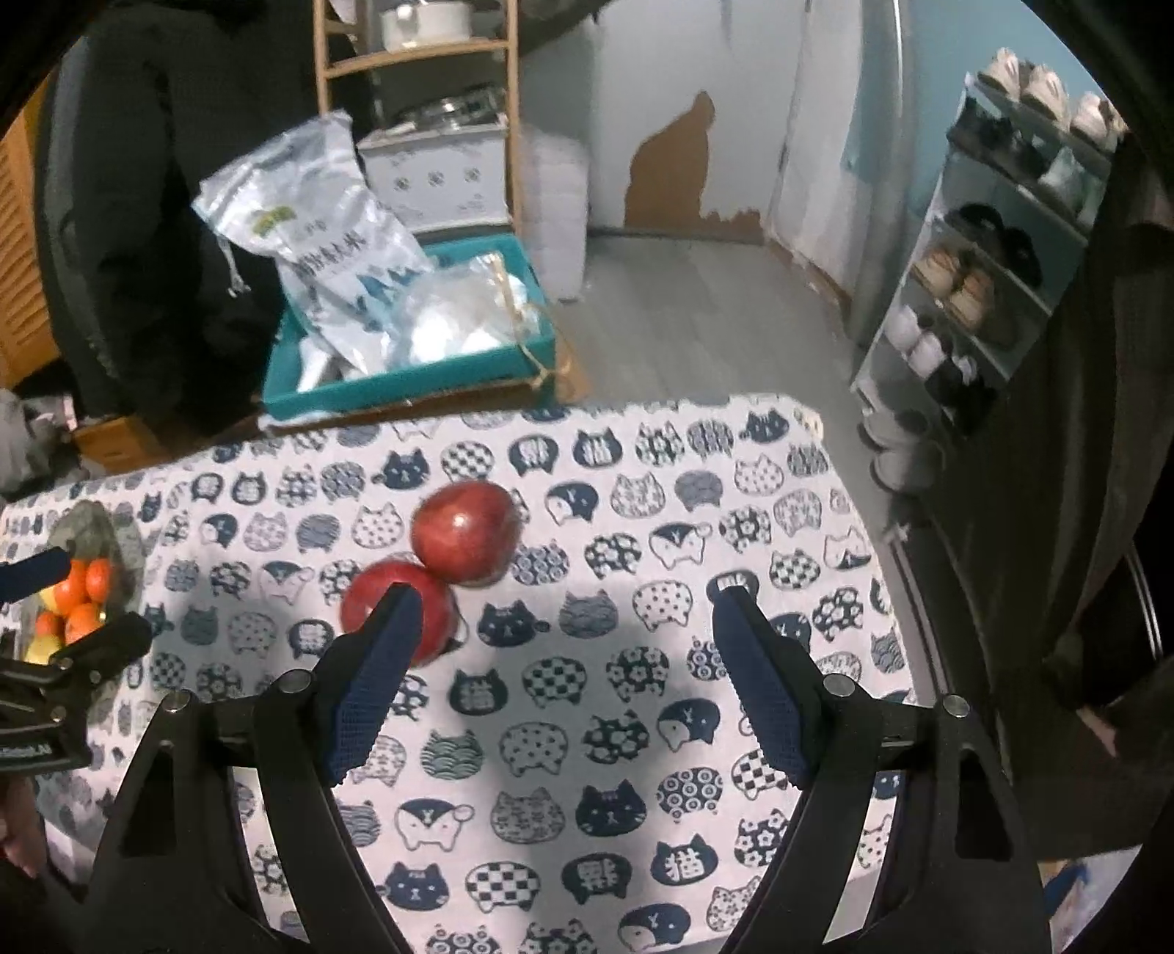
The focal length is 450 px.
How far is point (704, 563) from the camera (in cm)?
31.5
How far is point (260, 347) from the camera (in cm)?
55.2
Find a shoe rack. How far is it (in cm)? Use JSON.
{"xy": [882, 369], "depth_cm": 90.5}
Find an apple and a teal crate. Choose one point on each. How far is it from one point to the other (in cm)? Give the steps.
Apple: pixel (467, 531), depth ~ 26.1 cm
Teal crate: pixel (507, 362), depth ~ 48.1 cm
Gap in the image plane ~ 15.5 cm
Depth gap = 48.1 - 26.1 = 22.0 cm
Distance = sqrt(gap in the image plane**2 + depth gap**2) = sqrt(15.5**2 + 22.0**2) = 26.9 cm
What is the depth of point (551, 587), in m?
0.31
